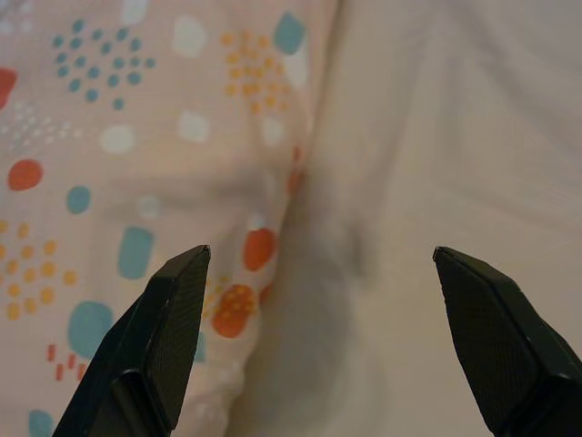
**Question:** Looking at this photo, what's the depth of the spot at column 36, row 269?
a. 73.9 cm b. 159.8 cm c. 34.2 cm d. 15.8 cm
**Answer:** d

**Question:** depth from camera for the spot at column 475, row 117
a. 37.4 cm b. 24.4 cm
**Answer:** b

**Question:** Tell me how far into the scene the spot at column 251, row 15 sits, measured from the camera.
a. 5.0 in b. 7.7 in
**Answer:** b

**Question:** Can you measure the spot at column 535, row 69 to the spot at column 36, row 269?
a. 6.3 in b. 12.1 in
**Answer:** b

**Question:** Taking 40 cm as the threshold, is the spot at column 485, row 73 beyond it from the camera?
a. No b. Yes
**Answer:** a

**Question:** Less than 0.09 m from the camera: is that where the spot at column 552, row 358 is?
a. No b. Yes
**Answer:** b

